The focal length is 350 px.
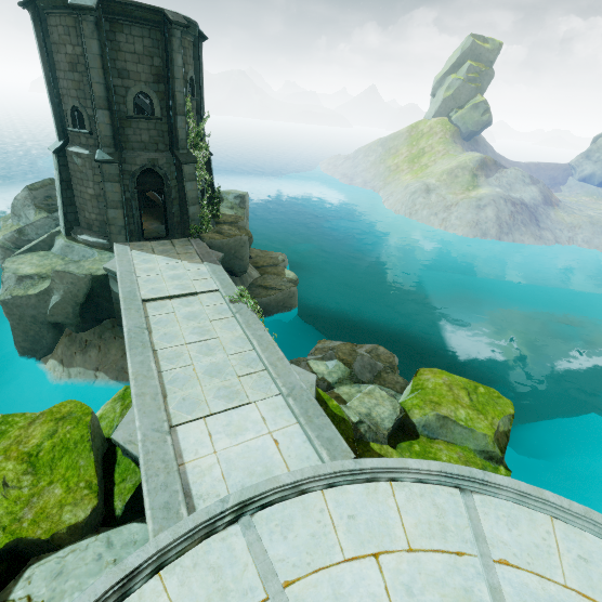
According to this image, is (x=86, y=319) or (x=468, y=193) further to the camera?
(x=468, y=193)

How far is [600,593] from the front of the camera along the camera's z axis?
237 inches

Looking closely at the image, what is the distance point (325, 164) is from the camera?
255 feet

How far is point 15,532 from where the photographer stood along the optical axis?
640cm

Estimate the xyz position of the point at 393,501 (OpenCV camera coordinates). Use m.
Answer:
(1.86, 4.00, 7.09)

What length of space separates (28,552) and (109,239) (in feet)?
44.3

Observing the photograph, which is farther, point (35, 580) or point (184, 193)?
point (184, 193)

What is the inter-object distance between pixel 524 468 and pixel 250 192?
62.7 metres

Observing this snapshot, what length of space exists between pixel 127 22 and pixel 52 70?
13.7 ft

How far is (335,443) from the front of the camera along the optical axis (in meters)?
7.99

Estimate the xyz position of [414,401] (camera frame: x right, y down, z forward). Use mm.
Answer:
(4103, 3604, 12671)

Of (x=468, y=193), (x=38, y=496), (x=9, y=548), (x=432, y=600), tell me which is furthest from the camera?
(x=468, y=193)

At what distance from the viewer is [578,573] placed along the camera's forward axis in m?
6.27

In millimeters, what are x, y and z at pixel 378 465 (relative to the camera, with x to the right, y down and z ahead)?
(1662, 3499, 7561)

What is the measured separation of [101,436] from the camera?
8432 mm

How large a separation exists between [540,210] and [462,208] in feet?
36.2

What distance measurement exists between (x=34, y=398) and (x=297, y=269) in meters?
29.9

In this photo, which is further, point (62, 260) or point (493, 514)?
point (62, 260)

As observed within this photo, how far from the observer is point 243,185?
72836mm

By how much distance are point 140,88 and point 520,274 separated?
38.1m

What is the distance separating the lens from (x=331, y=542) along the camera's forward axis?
6354 mm

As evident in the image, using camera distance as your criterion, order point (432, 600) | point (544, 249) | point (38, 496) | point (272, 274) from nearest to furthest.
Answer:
point (432, 600)
point (38, 496)
point (272, 274)
point (544, 249)

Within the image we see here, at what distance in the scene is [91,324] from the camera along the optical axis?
1625 centimetres
